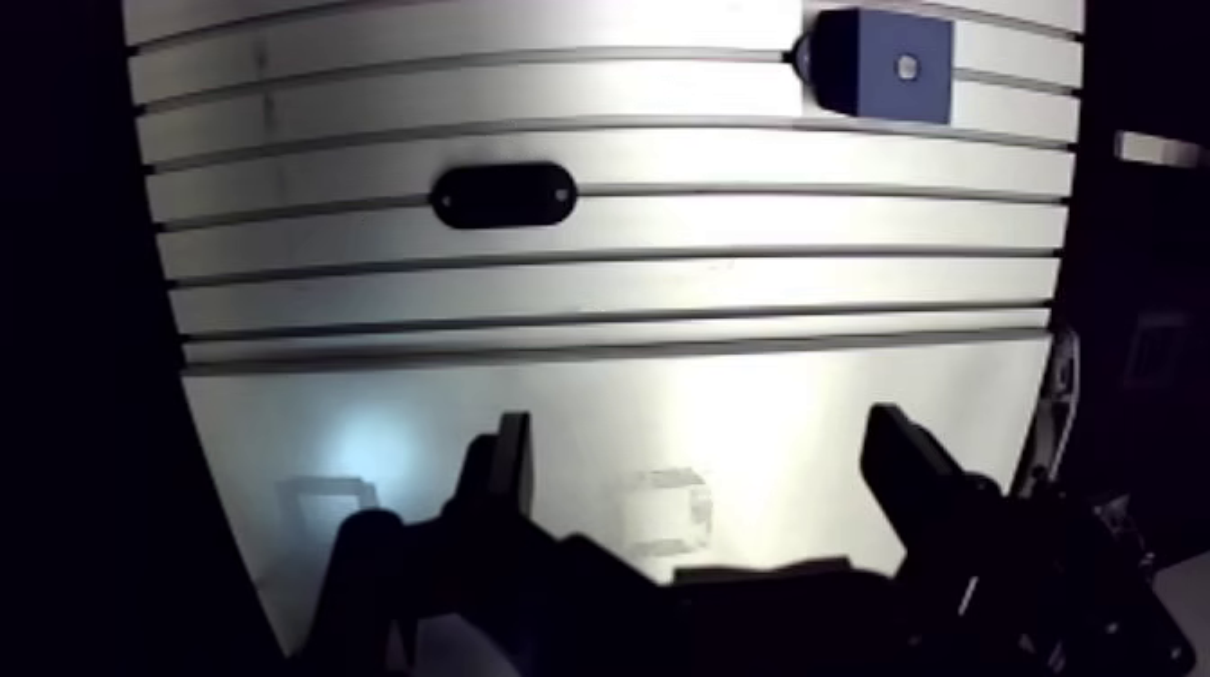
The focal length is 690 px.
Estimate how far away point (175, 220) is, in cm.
48.9
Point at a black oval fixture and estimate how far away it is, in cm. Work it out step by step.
Position in the image: (488, 197)
Edges: (429, 200), (576, 192)
Span in the image = √((576 − 429)² + (200 − 192)²) = 147 px
True span ≈ 10.6 cm
Depth = focal length × true span ÷ span in the image = 690 × 10.6 ÷ 147 = 49.8 cm
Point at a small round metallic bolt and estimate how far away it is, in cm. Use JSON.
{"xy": [904, 63], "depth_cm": 39.3}
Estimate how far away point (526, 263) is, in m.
0.518
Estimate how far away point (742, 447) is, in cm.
57.8
